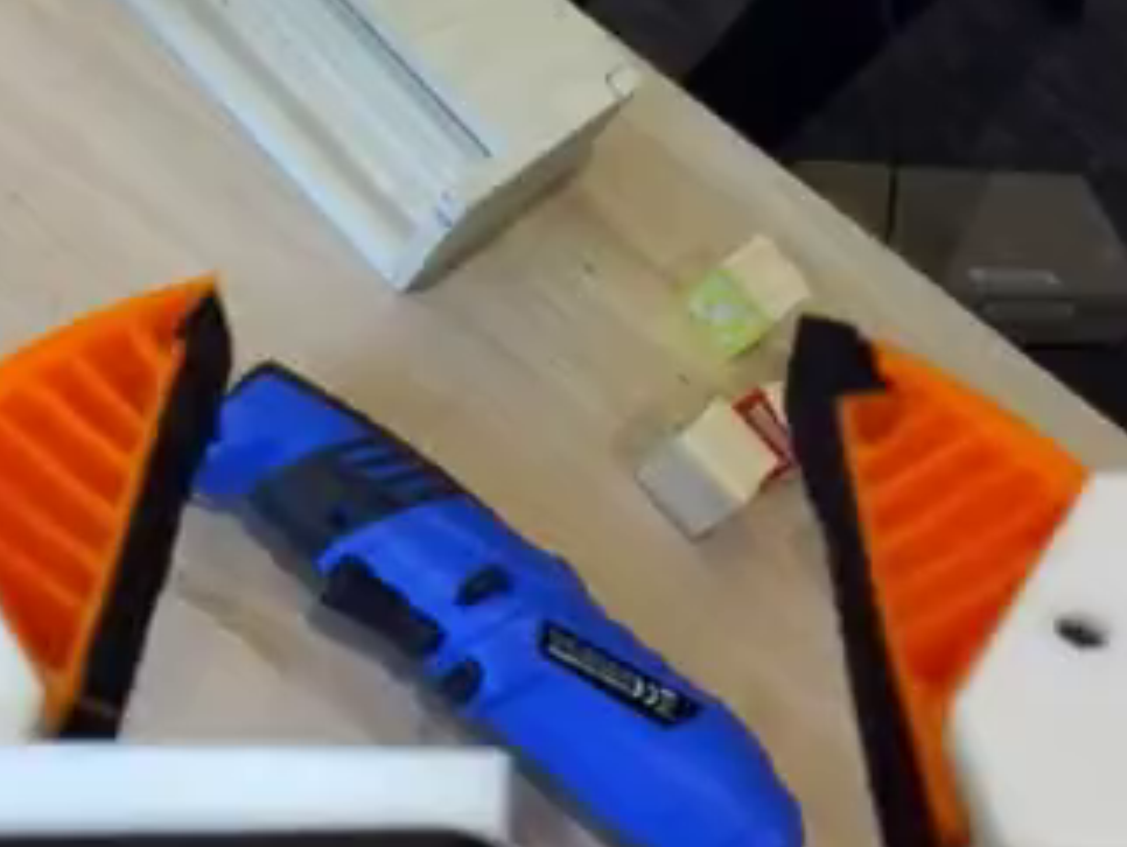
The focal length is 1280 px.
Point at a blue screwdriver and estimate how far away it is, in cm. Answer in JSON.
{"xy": [484, 652], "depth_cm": 33.8}
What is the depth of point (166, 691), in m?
0.333
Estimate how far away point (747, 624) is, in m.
0.427
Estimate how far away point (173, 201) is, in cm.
41.3
